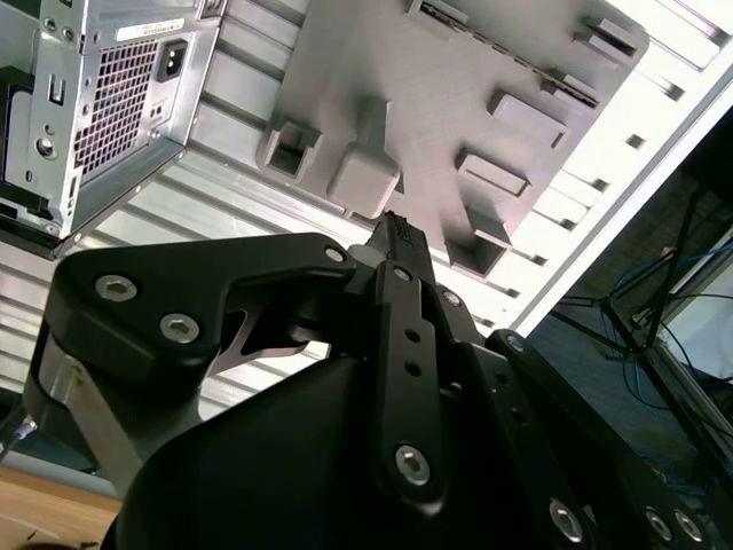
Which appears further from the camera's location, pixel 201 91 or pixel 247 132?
pixel 247 132

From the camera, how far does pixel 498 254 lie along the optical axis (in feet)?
1.149

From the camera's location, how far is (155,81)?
28.1cm

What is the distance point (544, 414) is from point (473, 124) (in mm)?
272

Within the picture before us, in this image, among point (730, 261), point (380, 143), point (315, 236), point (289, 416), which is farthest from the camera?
point (730, 261)

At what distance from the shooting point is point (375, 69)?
0.318 metres

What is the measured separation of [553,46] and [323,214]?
0.691ft

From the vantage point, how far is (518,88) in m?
0.319

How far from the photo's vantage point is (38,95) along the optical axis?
177mm

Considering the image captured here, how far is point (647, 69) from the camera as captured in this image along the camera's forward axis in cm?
31.7

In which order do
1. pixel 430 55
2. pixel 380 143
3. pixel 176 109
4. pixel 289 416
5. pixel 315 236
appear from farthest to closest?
pixel 176 109 > pixel 430 55 > pixel 380 143 > pixel 315 236 > pixel 289 416

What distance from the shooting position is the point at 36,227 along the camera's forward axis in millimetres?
212

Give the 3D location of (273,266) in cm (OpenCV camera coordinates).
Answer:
(-2.1, -0.1, 10.3)

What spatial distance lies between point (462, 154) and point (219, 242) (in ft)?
0.915

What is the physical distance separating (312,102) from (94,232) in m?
0.233

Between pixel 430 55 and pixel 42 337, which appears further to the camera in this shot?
pixel 430 55

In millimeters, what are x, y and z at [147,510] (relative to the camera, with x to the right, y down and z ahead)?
(-26, 28, 53)

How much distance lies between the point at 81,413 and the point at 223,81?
309 millimetres

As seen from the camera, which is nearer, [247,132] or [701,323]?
[247,132]

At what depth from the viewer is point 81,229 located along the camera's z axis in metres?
0.231

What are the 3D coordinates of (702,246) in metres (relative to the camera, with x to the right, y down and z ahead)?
(0.844, -0.061, 1.122)

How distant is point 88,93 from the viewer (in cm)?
18.2

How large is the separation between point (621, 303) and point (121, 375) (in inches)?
60.38
